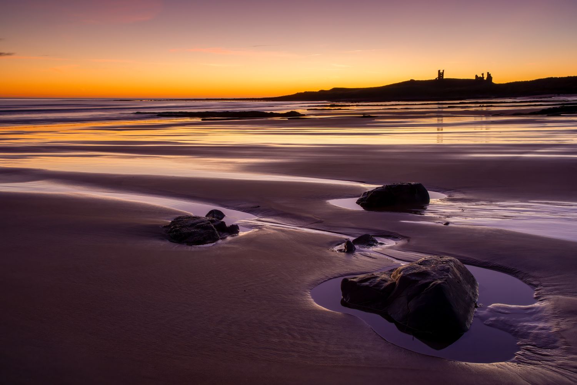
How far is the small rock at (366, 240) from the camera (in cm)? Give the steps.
Edge pixels: (352, 240), (381, 243)
Real size ≈ 32.7 cm
Size in pixels = √((381 − 352)² + (243 − 240)²) = 29 px
Focal length ≈ 450 px
Distance from the camera = focal length × real size ÷ size in pixels = 450 × 32.7 ÷ 29 = 507.4 cm
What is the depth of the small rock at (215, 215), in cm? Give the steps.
Edge pixels: (207, 212), (225, 216)
Real size ≈ 24.1 cm
Size in pixels = √((225 − 207)² + (216 − 212)²) = 18 px
Distance from the camera = focal length × real size ÷ size in pixels = 450 × 24.1 ÷ 18 = 602.5 cm
